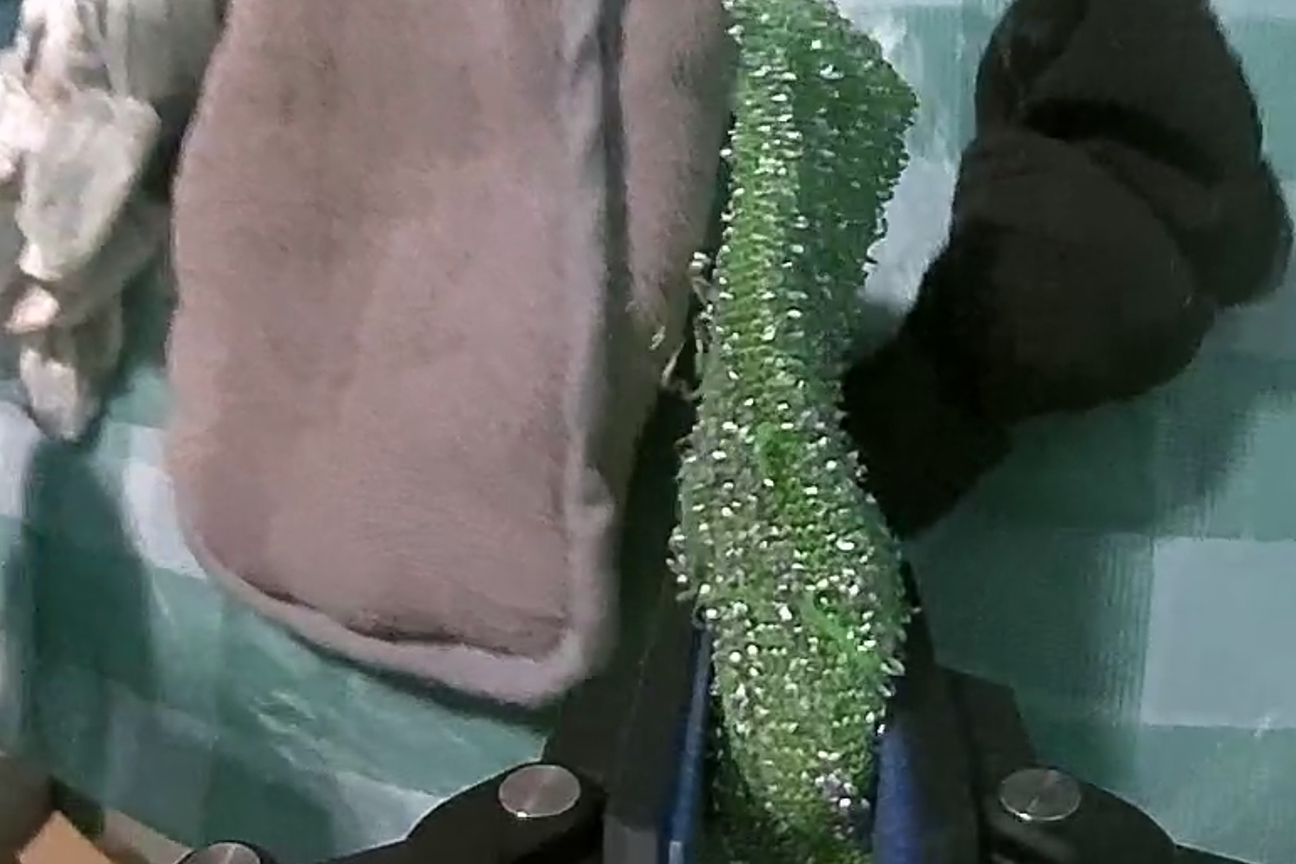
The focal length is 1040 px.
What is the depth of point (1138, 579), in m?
0.153
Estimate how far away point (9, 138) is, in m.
0.175
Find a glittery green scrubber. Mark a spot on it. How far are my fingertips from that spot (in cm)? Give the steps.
Where the fingertips would meet: pixel (793, 627), depth: about 12.9 cm
Glittery green scrubber: pixel (785, 543), depth: about 10.2 cm
Ahead = object depth - fingertip depth = 10.2 - 12.9 = -2.7 cm
Right of the fingertips: about -0.1 cm
Down from the fingertips: about -1.6 cm
Distance = sqrt(ahead^2 + right^2 + down^2) = sqrt((-2.7)^2 + (-0.1)^2 + (-1.6)^2) = 3.1 cm
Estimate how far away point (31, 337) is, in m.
0.192
